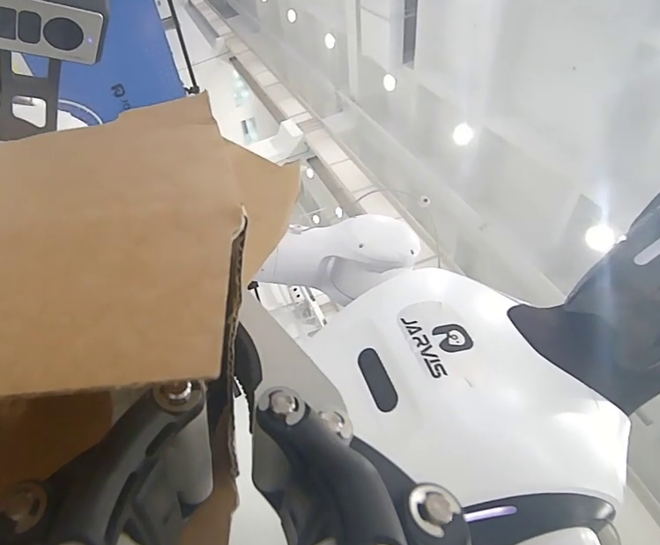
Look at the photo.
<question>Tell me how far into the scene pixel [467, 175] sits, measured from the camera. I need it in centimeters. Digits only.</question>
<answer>571.0</answer>
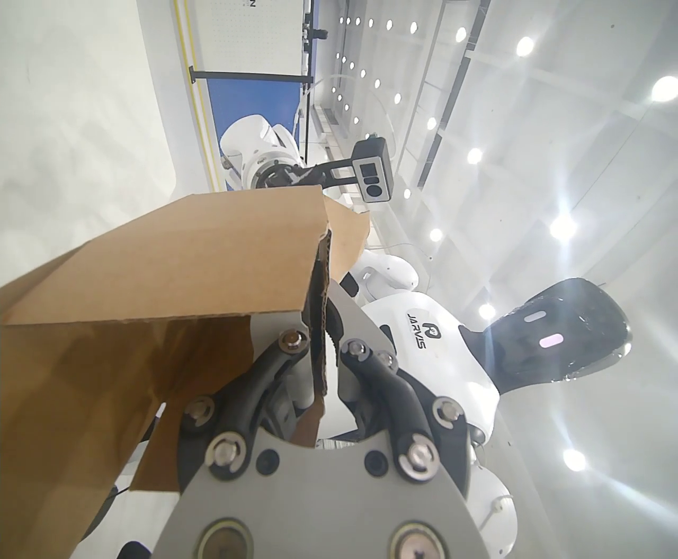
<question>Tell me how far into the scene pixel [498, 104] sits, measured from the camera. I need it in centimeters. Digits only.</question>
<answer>394.7</answer>
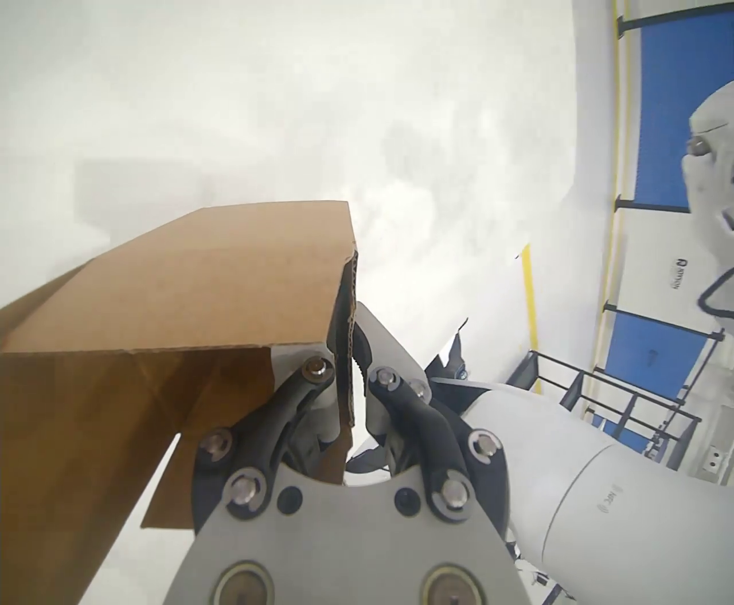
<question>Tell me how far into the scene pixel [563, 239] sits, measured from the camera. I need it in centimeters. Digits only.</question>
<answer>200.1</answer>
